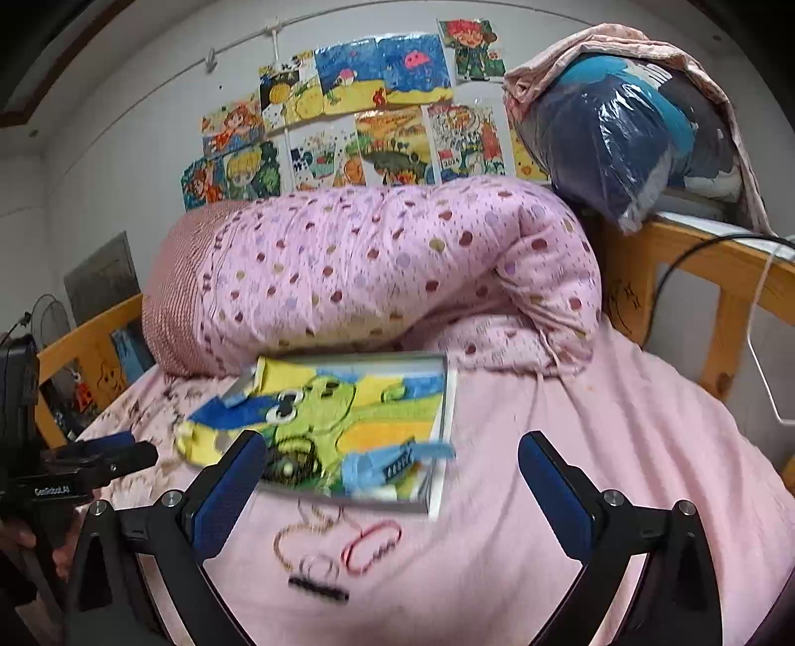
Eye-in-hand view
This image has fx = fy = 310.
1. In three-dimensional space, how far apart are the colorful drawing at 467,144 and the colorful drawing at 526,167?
253 mm
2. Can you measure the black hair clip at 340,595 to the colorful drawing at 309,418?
263 mm
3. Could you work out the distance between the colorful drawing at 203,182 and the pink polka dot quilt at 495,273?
1265 mm
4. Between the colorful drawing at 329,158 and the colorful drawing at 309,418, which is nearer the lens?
the colorful drawing at 309,418
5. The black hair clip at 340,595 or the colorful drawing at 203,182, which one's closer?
the black hair clip
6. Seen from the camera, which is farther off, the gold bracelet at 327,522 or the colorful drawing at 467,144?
the colorful drawing
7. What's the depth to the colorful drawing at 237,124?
888 mm
